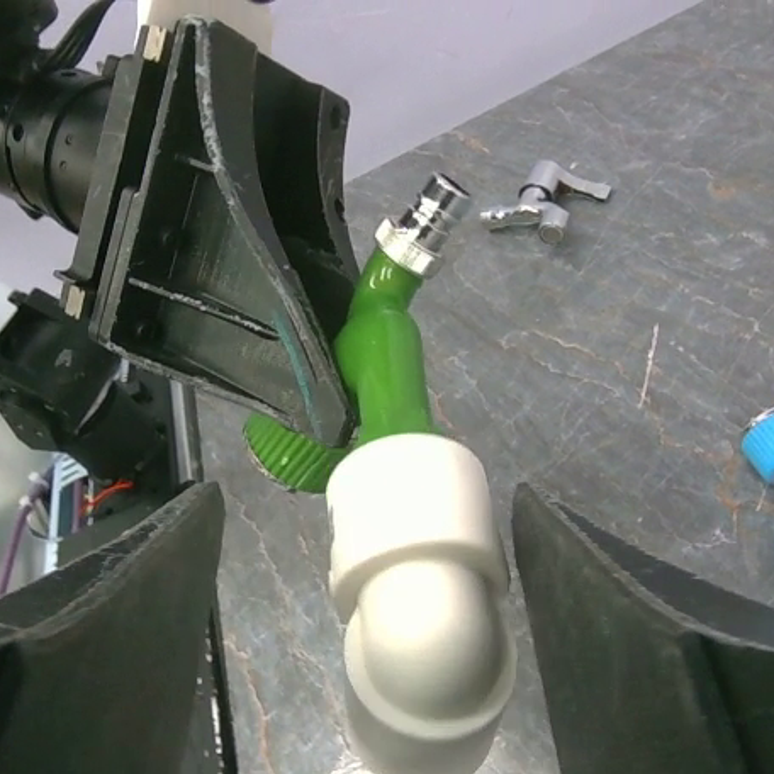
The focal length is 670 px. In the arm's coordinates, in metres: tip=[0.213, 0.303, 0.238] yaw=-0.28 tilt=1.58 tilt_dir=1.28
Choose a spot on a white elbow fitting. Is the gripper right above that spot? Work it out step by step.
White elbow fitting: pixel (420, 569)
Going straight down, the gripper lands at: (368, 501)
Error right in the picture ≈ 0.013 m
Error up in the picture ≈ -0.023 m
Picture right, in the arm's axes = (cos(yaw), sin(yaw)) = (cos(-0.28), sin(-0.28)) = (0.961, -0.276)
Picture up, in the arm's axes = (-sin(yaw), cos(yaw)) = (0.276, 0.961)
Move = error right × picture right + error up × picture up = 0.013 × (0.961, -0.276) + (-0.023) × (0.276, 0.961) = (0.006, -0.026) m
New position = tip + move = (0.213, 0.303) + (0.006, -0.026) = (0.219, 0.277) m
Length of the move = √(0.006² + (-0.026)²) = 0.027 m
Lined up (within 0.02 m)? 0.027 ≥ 0.02, so no
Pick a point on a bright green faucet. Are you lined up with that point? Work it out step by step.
Bright green faucet: pixel (377, 343)
Going straight down, the gripper lands at: (368, 501)
Error right in the picture ≈ 0.001 m
Error up in the picture ≈ 0.057 m
Picture right, in the arm's axes = (cos(yaw), sin(yaw)) = (cos(-0.28), sin(-0.28)) = (0.961, -0.276)
Picture up, in the arm's axes = (-sin(yaw), cos(yaw)) = (0.276, 0.961)
Move = error right × picture right + error up × picture up = 0.001 × (0.961, -0.276) + 0.057 × (0.276, 0.961) = (0.017, 0.055) m
New position = tip + move = (0.213, 0.303) + (0.017, 0.055) = (0.230, 0.358) m
Length of the move = √(0.017² + 0.055²) = 0.058 m
Lined up (within 0.02 m)? 0.058 ≥ 0.02, so no
